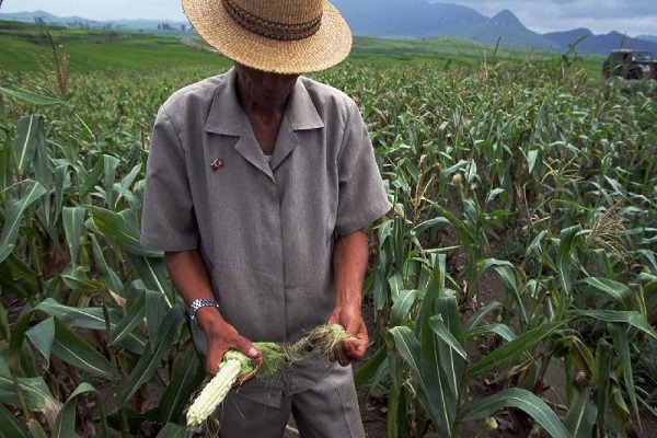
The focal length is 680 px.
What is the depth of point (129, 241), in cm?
173.2
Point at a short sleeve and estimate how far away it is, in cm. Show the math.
Pixel: (168, 193)
Endpoints: (162, 108), (171, 250)
Apparent span = √((171 - 162)² + (250 - 108)²) = 142 px
Real span ≈ 29.7 cm
Depth = focal length × real span / apparent span = 680 × 29.7 / 142 = 142.2 cm
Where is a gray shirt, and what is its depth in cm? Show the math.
Pixel: (262, 200)
Endpoints: (218, 76), (319, 376)
Apparent span = √((319 - 218)² + (376 - 76)²) = 317 px
Real span ≈ 66.9 cm
Depth = focal length × real span / apparent span = 680 × 66.9 / 317 = 143.5 cm
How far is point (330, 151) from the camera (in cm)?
147.3
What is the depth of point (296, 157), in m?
1.425
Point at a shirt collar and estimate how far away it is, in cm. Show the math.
Pixel: (235, 116)
Endpoints: (210, 107), (317, 110)
Apparent span = √((317 - 210)² + (110 - 107)²) = 107 px
Real span ≈ 22.1 cm
Depth = focal length × real span / apparent span = 680 × 22.1 / 107 = 140.4 cm
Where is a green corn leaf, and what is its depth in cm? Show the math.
Pixel: (91, 321)
Endpoints: (41, 302), (145, 342)
Apparent span = √((145 - 41)² + (342 - 302)²) = 111 px
Real span ≈ 28.1 cm
Depth = focal length × real span / apparent span = 680 × 28.1 / 111 = 172.1 cm
